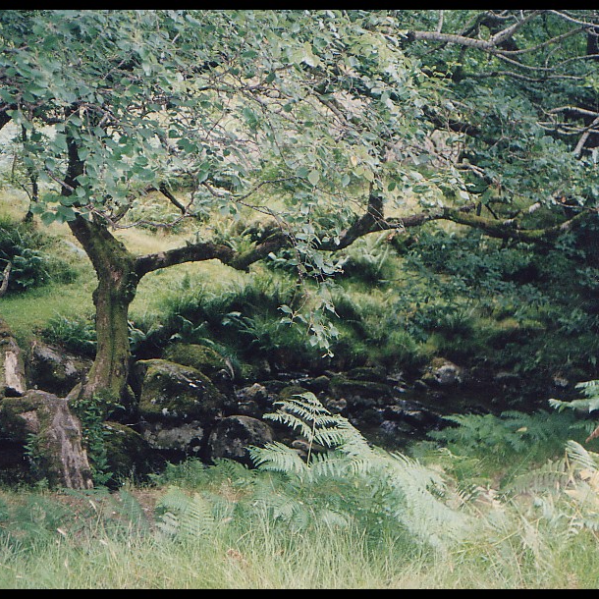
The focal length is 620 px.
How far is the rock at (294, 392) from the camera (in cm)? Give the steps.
Edge pixels: (277, 399), (307, 389)
Physical span ≈ 38.0 cm
Span in pixels = √((307 − 277)² + (399 − 389)²) = 32 px
Depth = focal length × physical span / span in pixels = 620 × 38.0 / 32 = 736.2 cm
